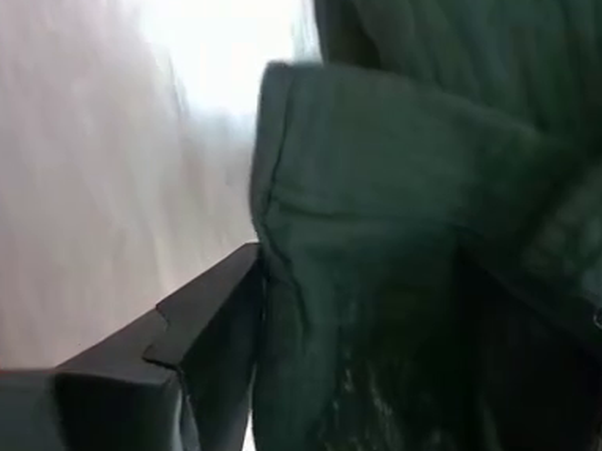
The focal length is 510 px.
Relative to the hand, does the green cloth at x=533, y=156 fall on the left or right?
right

